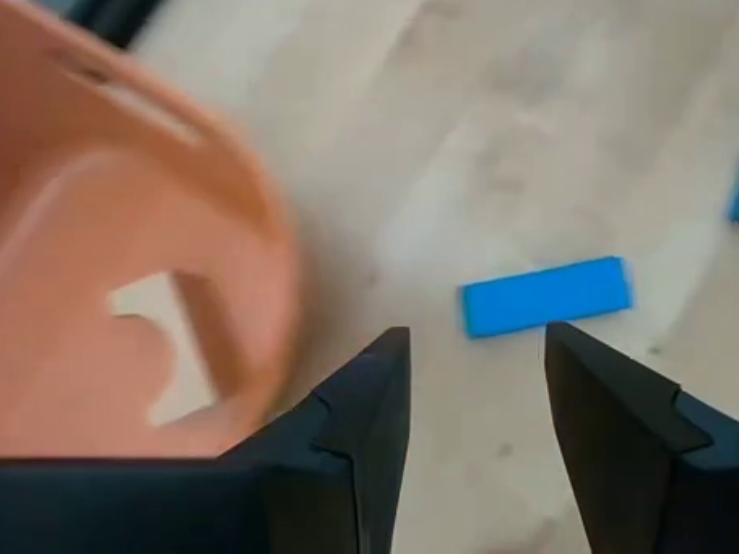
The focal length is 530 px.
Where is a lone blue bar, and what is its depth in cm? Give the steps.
Position in the image: (546, 296)
Opposite edges: (463, 313), (629, 281)
Apparent span = √((629 − 463)² + (313 − 281)²) = 169 px
Actual span ≈ 7.6 cm
Depth = focal length × actual span ÷ apparent span = 530 × 7.6 ÷ 169 = 23.8 cm
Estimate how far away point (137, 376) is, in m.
0.24
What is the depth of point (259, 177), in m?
0.14
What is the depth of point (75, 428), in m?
0.24
